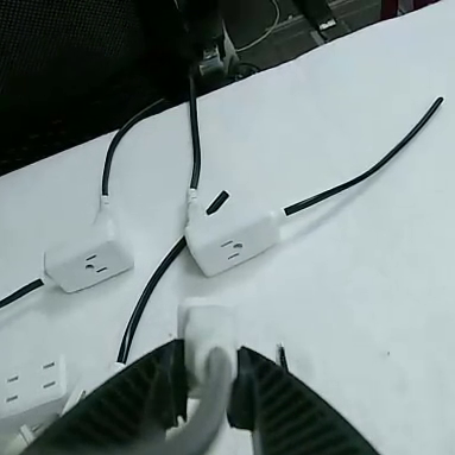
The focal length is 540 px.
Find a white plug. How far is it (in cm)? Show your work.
Pixel: (24, 398)
Opposite edges: (20, 370), (32, 427)
Size in pixels = √((32 - 20)² + (427 - 370)²) = 58 px
Physical size ≈ 3.1 cm
Depth = focal length × physical size / size in pixels = 540 × 3.1 / 58 = 28.9 cm
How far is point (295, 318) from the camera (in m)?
0.28
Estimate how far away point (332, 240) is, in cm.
30.1
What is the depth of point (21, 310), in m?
0.35
